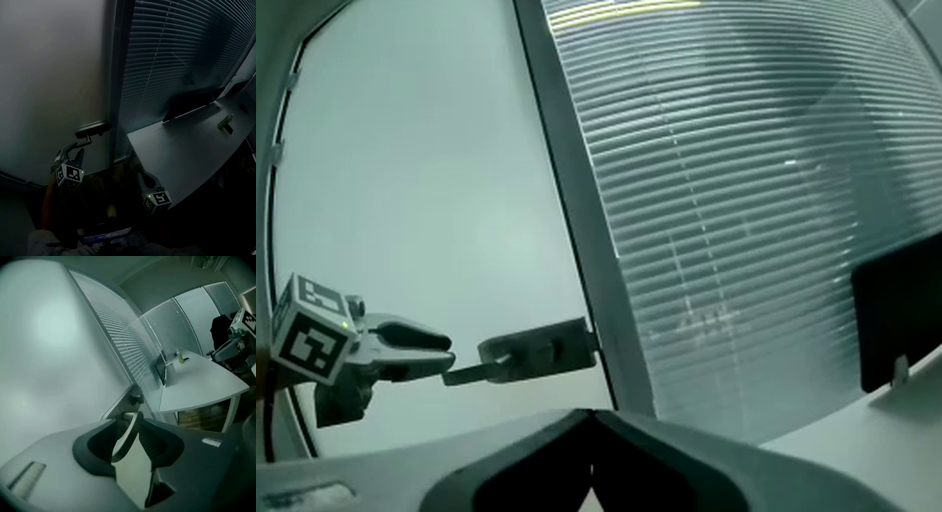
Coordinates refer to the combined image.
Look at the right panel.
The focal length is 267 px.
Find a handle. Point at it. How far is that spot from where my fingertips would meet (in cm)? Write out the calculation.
Where the fingertips would meet: at (576, 399), depth ≈ 10.7 cm
Handle: at (536, 345), depth ≈ 36.3 cm
Ahead = object depth - fingertip depth = 36.3 - 10.7 = 25.6 cm
Right of the fingertips ≈ -7.2 cm
Down from the fingertips ≈ 4.7 cm
Straight-line distance = √(ahead² + right² + down²) = √(25.6² + (-7.2)² + 4.7²) = 27.0 cm
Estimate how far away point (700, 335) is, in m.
0.40
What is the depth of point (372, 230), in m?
0.45
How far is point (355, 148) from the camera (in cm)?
46.6
